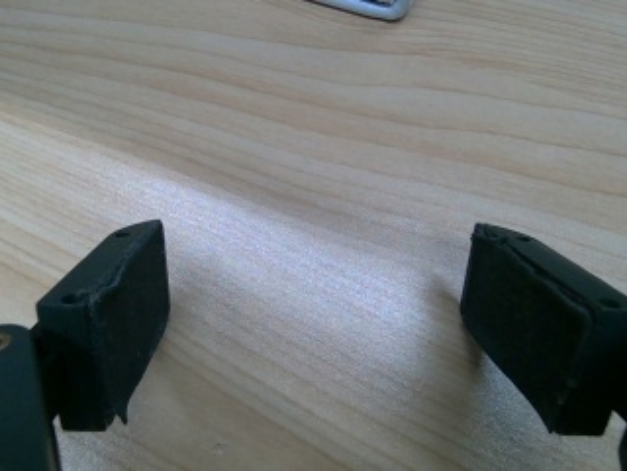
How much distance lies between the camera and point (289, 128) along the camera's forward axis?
5.15 inches

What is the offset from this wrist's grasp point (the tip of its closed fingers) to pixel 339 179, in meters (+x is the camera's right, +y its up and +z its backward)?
(0.007, 0.022, -0.011)

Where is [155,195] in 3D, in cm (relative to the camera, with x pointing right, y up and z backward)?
(-4.4, 1.1, -11.7)

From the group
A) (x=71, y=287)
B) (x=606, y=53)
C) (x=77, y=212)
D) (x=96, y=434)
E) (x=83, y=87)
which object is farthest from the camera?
(x=606, y=53)

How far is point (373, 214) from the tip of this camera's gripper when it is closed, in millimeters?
21

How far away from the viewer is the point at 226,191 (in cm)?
11.9

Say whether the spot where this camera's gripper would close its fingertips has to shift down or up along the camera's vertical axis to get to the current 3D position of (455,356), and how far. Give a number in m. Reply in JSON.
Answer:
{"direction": "down", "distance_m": 0.022}

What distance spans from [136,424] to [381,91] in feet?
0.389

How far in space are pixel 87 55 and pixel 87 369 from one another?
0.123 m

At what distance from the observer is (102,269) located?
0.218 feet

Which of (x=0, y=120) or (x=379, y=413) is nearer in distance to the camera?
(x=379, y=413)

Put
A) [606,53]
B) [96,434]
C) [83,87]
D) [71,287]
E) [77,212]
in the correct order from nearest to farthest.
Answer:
[71,287] < [96,434] < [77,212] < [83,87] < [606,53]

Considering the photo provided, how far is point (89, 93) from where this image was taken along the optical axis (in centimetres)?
13.2

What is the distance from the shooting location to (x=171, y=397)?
93 mm

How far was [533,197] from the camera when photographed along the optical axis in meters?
0.125

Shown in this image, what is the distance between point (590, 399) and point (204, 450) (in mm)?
72

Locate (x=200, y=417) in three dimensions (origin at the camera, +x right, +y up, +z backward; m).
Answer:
(-0.025, -0.040, -0.091)

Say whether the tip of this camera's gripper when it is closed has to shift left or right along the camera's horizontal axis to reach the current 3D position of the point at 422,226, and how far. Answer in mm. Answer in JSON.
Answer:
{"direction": "right", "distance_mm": 29}

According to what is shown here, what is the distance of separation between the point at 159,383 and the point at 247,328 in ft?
0.076

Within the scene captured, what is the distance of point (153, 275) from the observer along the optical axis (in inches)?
3.19

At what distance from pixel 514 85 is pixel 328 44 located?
64 mm

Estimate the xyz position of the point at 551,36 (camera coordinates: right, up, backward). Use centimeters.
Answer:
(8.5, 7.2, -15.9)

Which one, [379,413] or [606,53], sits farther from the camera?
[606,53]

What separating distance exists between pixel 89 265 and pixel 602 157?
0.143 metres

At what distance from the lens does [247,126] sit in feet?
0.427

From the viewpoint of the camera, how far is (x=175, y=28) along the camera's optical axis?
14.9 cm

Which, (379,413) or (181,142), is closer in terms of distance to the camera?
(379,413)
